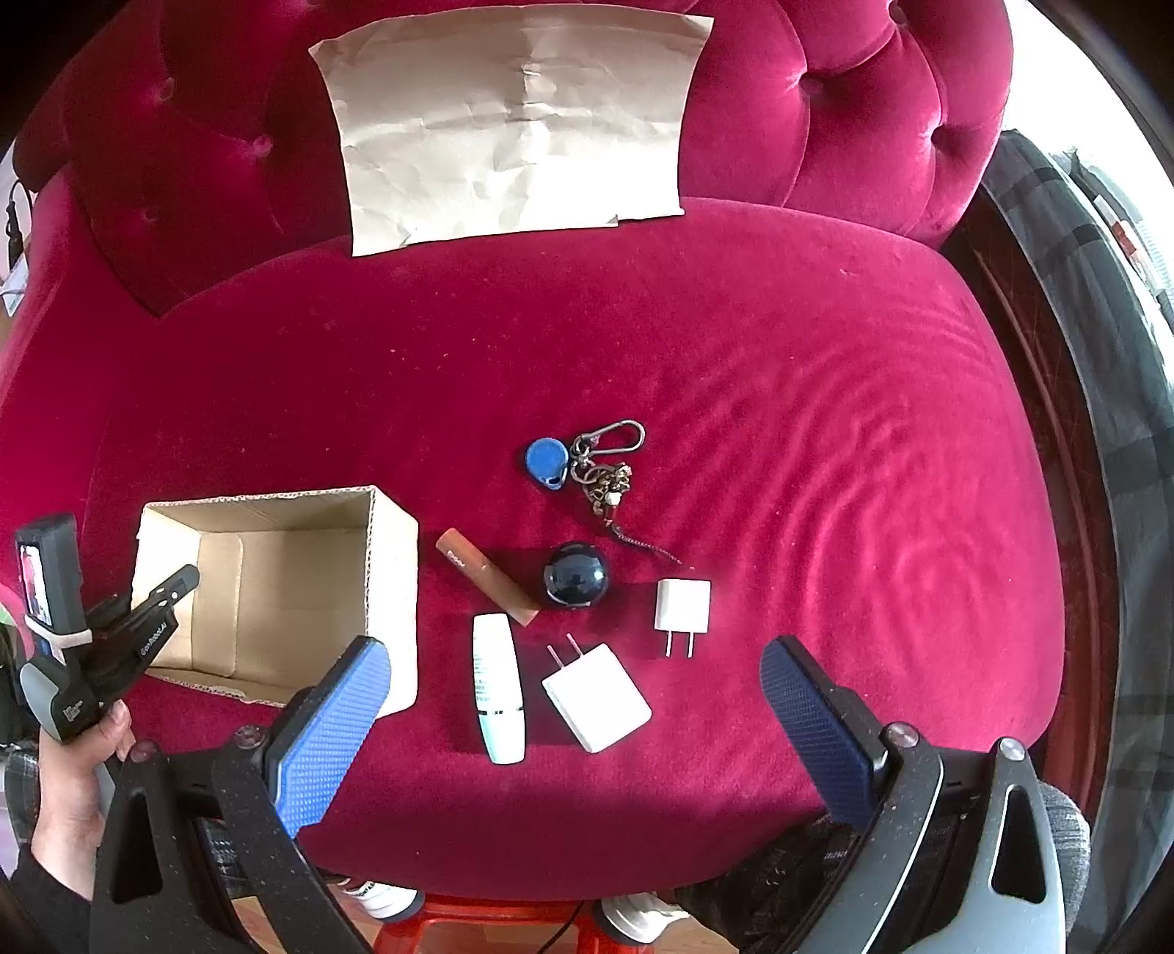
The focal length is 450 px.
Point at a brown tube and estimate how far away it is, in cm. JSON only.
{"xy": [483, 577], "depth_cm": 26.5}
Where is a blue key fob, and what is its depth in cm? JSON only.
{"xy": [547, 464], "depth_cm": 29.0}
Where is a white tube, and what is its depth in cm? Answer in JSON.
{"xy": [497, 686], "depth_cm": 23.5}
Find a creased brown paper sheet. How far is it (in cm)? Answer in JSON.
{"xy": [513, 124], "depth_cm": 29.4}
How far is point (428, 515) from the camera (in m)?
0.284
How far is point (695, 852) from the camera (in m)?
0.218
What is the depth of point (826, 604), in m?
0.266
